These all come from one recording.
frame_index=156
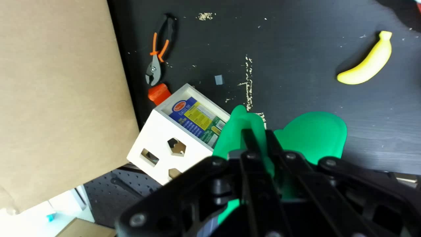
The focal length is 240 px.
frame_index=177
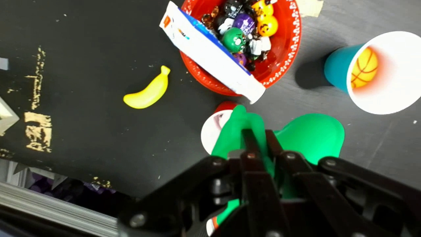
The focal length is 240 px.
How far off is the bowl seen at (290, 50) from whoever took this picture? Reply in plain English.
The depth of the bowl seen at (290, 50) is 0.350 m.

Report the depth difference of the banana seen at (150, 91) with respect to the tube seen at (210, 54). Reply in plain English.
How much farther the banana seen at (150, 91) is than the tube seen at (210, 54) from the camera: 0.073 m.

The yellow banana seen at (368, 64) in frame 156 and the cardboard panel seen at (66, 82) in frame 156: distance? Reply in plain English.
Measured point to point, the yellow banana seen at (368, 64) in frame 156 and the cardboard panel seen at (66, 82) in frame 156 are 0.519 m apart.

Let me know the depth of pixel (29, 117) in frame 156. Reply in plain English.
Pixel (29, 117) in frame 156 lies at roughly 0.402 m from the camera.

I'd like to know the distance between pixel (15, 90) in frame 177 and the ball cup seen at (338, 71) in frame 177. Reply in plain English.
The vector from pixel (15, 90) in frame 177 to the ball cup seen at (338, 71) in frame 177 has a length of 0.546 m.

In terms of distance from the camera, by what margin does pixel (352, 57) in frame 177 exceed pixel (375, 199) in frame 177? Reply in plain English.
The distance from the camera to pixel (352, 57) in frame 177 exceeds that to pixel (375, 199) in frame 177 by 0.198 m.

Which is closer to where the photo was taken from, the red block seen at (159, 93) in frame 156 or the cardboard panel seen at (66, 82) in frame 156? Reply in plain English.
Of the red block seen at (159, 93) in frame 156 and the cardboard panel seen at (66, 82) in frame 156, the camera is closer to the cardboard panel.

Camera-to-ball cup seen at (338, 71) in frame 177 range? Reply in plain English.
The scene depth at the ball cup seen at (338, 71) in frame 177 is 0.335 m.

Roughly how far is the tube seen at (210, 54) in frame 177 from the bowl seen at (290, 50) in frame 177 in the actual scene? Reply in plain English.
The tube seen at (210, 54) in frame 177 and the bowl seen at (290, 50) in frame 177 sit about 0.119 m from each other.

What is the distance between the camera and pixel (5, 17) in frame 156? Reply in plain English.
In camera coordinates, pixel (5, 17) in frame 156 has a depth of 0.357 m.

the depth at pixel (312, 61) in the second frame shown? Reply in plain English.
The estimated depth of pixel (312, 61) in the second frame shown from the camera is 0.402 m.

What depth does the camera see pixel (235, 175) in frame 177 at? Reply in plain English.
The camera sees pixel (235, 175) in frame 177 at a depth of 0.121 m.

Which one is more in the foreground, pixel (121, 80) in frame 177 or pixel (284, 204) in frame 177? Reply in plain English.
Of pixel (121, 80) in frame 177 and pixel (284, 204) in frame 177, the shallower in depth is pixel (284, 204) in frame 177.

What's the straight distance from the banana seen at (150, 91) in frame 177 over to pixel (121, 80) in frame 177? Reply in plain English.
Measured point to point, the banana seen at (150, 91) in frame 177 and pixel (121, 80) in frame 177 are 0.064 m apart.

